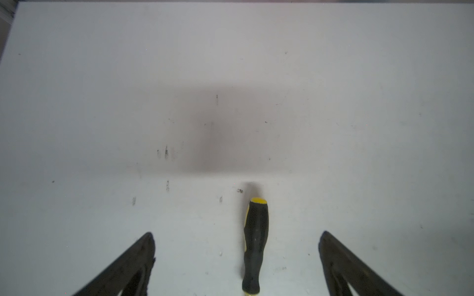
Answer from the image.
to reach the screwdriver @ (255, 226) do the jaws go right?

yes

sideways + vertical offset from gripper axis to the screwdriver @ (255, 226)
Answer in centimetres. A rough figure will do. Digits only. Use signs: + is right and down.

(2, 5)

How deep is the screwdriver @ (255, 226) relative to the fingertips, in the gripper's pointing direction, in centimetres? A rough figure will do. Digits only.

5

